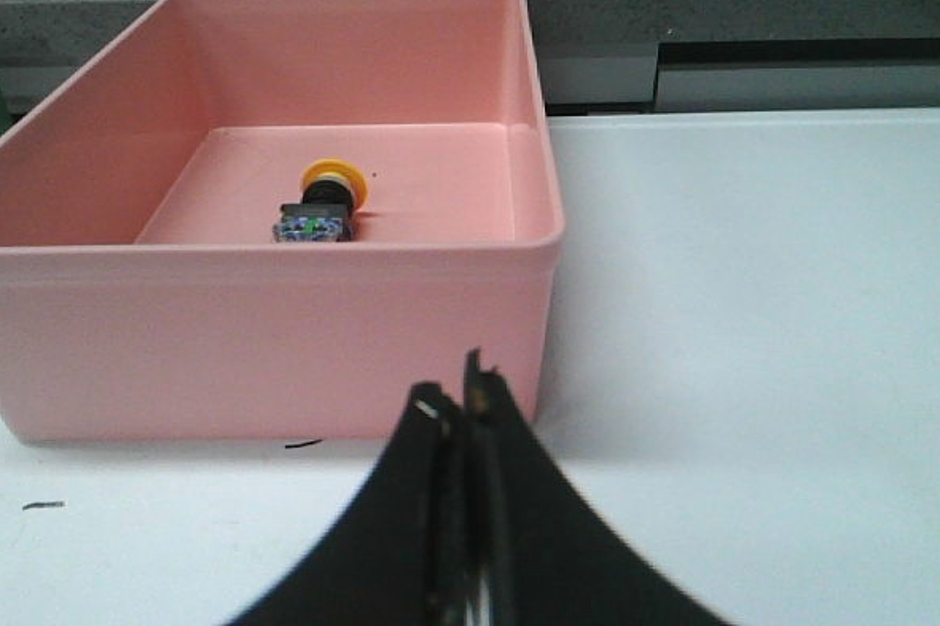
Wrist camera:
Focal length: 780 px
How far is it, along the gripper's heading, from the fingertips to the pink bin at (123, 300) in cm? No need to be exact. Answer in JSON.
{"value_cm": 15}
left or right of the jaws: the pink bin at (123, 300)
Answer in JSON.
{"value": "left"}
